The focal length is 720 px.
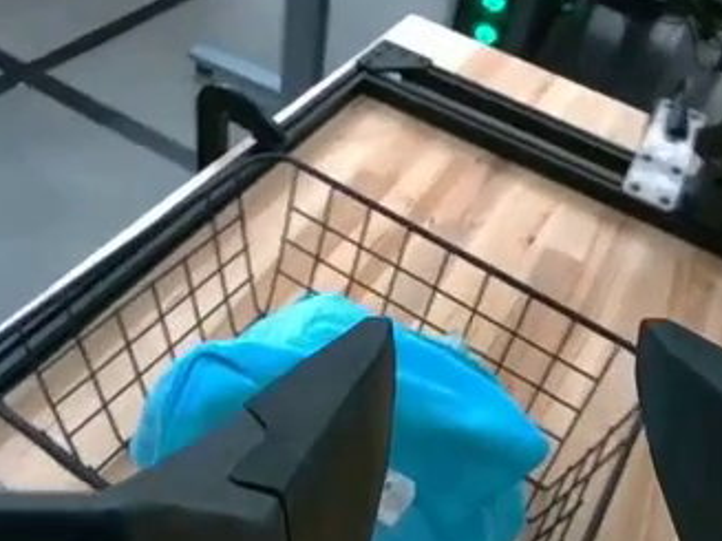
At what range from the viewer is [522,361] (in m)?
0.531

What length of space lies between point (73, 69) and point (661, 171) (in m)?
1.915

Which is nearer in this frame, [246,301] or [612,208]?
[246,301]

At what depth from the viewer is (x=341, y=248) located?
0.593 metres

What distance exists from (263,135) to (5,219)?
52.15 inches

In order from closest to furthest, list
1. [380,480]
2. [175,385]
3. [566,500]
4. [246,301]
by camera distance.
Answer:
[380,480] < [175,385] < [566,500] < [246,301]

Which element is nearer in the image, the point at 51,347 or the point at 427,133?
the point at 51,347

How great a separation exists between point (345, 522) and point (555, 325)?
50.3 cm

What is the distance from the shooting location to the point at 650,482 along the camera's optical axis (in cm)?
47.1

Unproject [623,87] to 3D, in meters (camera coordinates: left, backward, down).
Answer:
(-0.888, -2.295, -0.620)

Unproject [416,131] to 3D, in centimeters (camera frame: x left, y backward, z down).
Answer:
(-5.7, -70.8, -13.9)

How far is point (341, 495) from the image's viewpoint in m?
0.076

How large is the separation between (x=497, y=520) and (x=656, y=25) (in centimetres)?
257.3

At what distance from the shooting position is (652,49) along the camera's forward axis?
2489mm

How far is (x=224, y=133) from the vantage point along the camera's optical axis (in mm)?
668

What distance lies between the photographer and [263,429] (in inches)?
2.83

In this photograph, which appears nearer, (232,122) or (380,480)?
(380,480)

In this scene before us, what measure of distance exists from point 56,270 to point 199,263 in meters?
1.217

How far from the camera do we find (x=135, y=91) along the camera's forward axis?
2105mm

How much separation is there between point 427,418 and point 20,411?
270mm

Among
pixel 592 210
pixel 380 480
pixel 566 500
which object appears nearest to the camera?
pixel 380 480

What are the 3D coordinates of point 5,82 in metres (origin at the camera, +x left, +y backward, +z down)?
(0.966, -2.079, -0.520)

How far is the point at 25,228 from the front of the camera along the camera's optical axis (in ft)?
5.706
